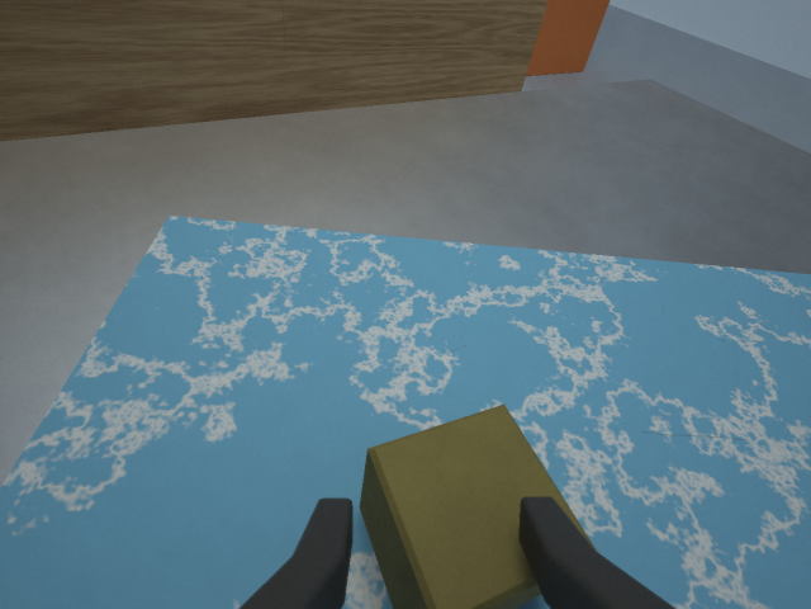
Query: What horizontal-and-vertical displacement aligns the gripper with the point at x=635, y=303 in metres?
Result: Right by 0.115 meters, then up by 0.028 meters.
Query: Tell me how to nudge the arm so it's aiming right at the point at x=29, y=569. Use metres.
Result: Left by 0.107 meters, then down by 0.026 meters.
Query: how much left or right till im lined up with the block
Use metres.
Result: Right by 0.005 meters.
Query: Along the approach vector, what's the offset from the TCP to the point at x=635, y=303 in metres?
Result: Approximately 0.134 meters.
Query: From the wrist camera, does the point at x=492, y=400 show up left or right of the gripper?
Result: Right.
